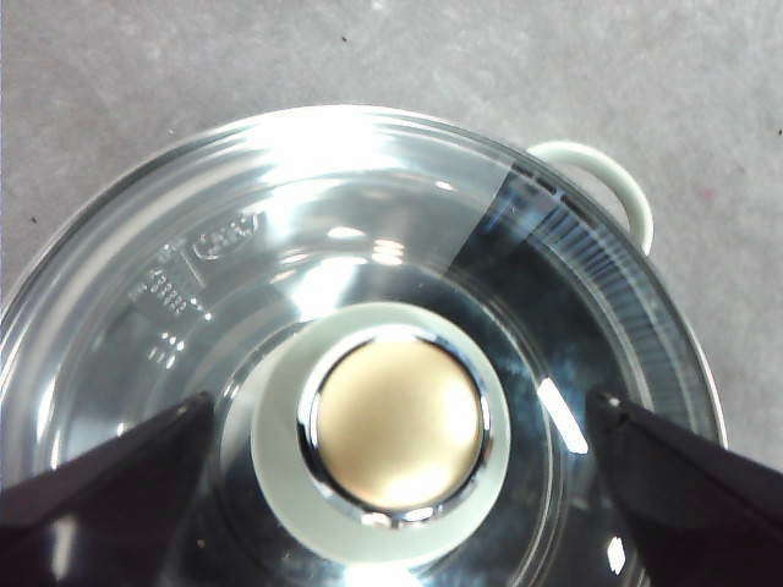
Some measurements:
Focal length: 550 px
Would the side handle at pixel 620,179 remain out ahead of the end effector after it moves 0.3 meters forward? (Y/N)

N.

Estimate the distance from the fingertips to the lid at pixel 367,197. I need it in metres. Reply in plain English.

roughly 0.121 meters

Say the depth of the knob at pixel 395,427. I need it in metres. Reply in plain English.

Looks like 0.128 meters.

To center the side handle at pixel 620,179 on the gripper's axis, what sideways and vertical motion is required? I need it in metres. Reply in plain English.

0.091 meters right and 0.034 meters up, roughly.

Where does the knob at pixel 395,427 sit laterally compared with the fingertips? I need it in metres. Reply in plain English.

I'd say 0.002 meters left.

